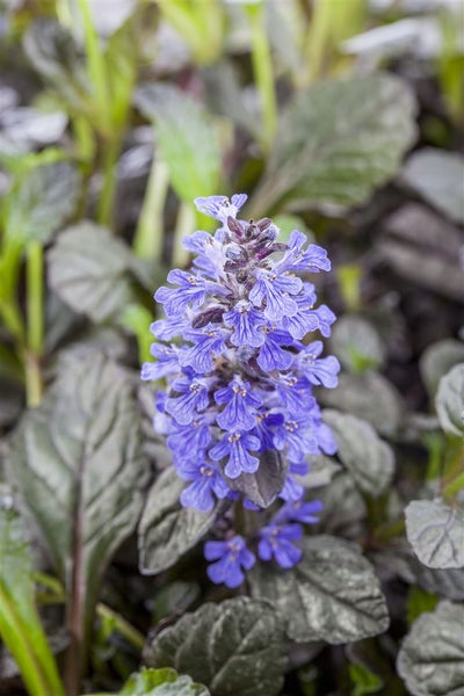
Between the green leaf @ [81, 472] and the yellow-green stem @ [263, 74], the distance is seventeen centimetres.
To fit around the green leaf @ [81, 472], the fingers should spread four centimetres.
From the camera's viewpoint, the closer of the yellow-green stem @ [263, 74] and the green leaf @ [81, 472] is the green leaf.
